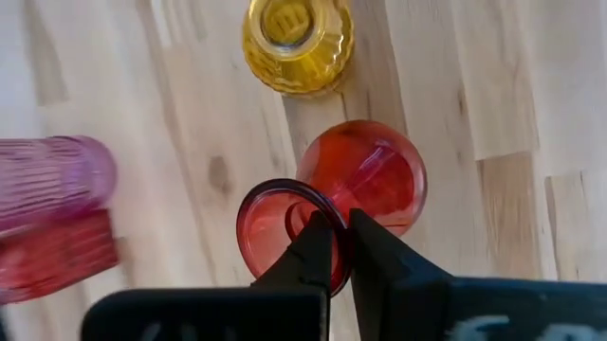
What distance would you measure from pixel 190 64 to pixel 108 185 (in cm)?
12.4

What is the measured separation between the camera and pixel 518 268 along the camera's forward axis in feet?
0.755

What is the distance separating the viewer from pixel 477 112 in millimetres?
221

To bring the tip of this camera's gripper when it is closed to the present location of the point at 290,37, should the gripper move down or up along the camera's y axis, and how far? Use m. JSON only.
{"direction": "up", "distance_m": 0.080}

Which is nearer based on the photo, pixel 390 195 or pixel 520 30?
pixel 390 195

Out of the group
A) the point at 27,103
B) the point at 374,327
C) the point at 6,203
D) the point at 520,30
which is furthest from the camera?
the point at 27,103

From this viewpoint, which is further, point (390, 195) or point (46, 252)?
point (46, 252)

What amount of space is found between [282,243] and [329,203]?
0.029 metres

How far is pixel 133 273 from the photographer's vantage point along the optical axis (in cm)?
27.7

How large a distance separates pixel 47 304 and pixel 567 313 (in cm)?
39.9

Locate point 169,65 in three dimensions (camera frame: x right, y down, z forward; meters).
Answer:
(-0.114, -0.086, 0.249)

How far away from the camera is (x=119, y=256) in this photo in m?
0.277

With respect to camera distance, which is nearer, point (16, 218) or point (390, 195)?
point (390, 195)

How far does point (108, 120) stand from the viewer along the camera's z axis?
262 mm

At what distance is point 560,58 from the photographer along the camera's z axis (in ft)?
0.687

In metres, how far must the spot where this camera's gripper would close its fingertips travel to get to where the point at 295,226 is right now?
0.018

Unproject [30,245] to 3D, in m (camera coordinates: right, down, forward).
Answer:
(-0.192, 0.051, 0.210)

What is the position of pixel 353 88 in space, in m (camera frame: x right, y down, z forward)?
(0.033, -0.063, 0.231)

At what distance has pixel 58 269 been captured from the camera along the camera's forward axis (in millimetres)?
225

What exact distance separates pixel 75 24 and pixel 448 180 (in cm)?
32.8

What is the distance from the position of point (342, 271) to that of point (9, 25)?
354mm

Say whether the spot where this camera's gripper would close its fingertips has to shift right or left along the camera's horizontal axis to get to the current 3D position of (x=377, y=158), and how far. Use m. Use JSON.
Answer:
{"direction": "right", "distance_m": 0.020}

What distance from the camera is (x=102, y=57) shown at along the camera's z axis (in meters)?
0.256

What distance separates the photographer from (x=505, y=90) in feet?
0.711

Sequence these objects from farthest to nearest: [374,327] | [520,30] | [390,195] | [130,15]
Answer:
[130,15]
[520,30]
[390,195]
[374,327]

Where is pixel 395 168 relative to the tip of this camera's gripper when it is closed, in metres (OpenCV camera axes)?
(0.030, -0.020, 0.035)

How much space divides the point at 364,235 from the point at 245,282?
207 millimetres
